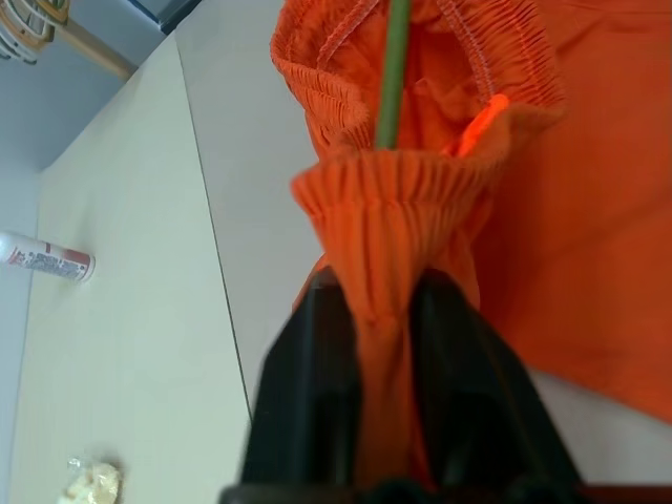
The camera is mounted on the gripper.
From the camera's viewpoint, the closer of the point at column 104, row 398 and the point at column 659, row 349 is the point at column 659, row 349.
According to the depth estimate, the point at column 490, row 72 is 12.7 cm from the camera.
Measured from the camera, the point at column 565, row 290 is 21.0 cm away.
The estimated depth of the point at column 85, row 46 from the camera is 65.7 cm.
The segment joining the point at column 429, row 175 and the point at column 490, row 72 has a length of 8.0 cm.
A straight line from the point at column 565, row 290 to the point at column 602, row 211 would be 4.5 cm long.
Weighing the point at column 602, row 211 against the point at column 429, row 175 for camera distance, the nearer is the point at column 429, row 175.
